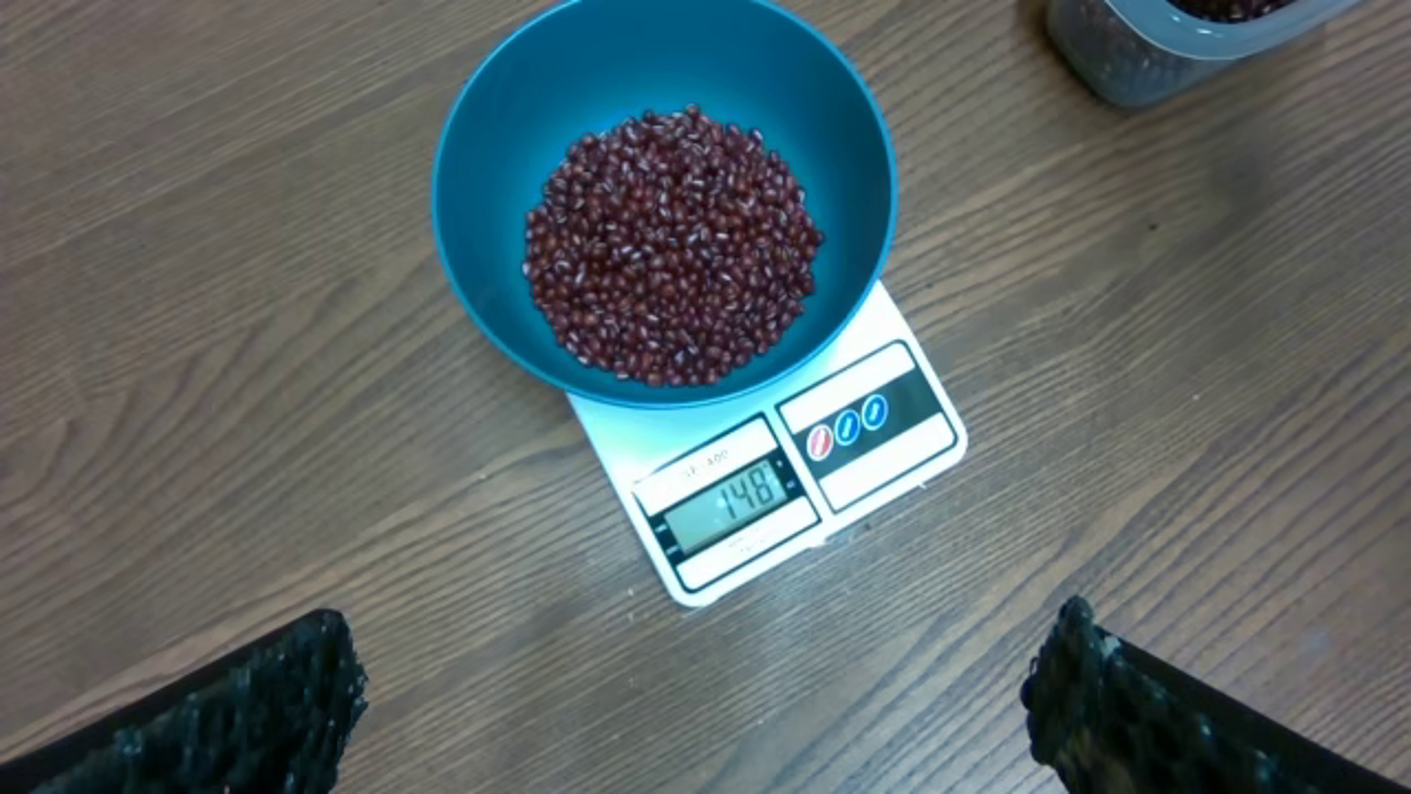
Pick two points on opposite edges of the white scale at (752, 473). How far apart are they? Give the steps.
Physical size ≈ 15.2 cm
Edges: (626, 506), (924, 357)
Size in the image = sqrt((924 - 626)^2 + (506 - 357)^2) = 333 px
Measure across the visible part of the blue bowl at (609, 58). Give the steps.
Physical size ≈ 16.7 cm
Edges: (433, 204), (896, 204)
Size in the image = 896 - 433 = 463 px
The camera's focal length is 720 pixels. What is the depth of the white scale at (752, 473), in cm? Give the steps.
Depth = focal length * physical size / size in the image = 720 * 15.2 / 333 = 32.9 cm
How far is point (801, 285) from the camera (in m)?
0.309
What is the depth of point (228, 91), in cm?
38.1
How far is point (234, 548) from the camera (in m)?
0.330
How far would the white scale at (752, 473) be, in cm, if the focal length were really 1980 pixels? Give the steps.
Depth = focal length * physical size / size in the image = 1980 * 15.2 / 333 = 90.4 cm
